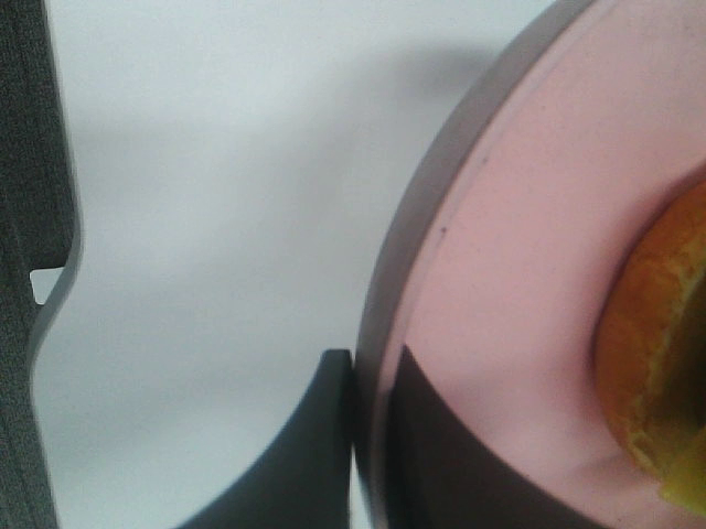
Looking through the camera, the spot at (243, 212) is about 0.216 metres away.
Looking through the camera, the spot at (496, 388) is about 0.134 metres away.
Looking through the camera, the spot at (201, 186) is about 0.203 metres away.
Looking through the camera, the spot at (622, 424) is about 0.136 metres away.
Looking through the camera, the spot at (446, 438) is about 0.084 metres away.
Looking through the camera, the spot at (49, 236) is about 0.185 metres away.
